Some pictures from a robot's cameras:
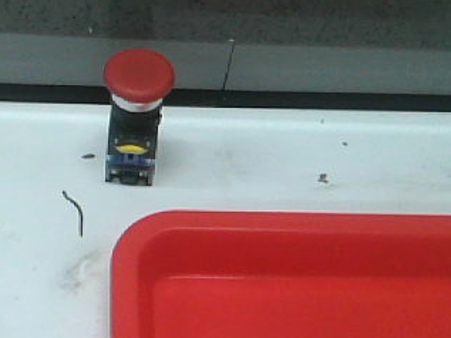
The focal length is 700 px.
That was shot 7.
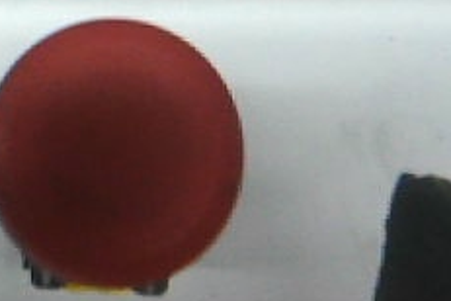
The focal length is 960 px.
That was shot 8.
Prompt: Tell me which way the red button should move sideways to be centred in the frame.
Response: right

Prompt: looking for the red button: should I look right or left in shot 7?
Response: left

